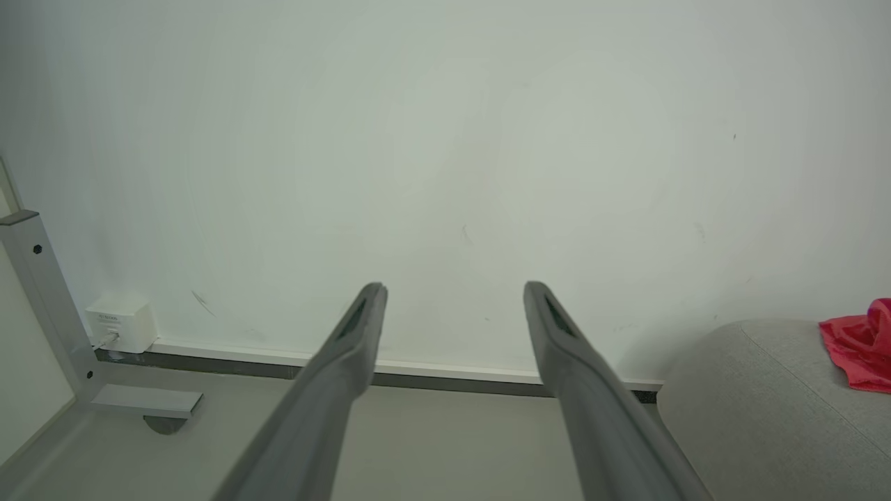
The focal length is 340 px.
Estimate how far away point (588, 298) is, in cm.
66.6
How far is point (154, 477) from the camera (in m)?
0.508
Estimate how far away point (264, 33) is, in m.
0.447
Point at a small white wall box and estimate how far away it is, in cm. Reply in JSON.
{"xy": [119, 314], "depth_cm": 58.4}
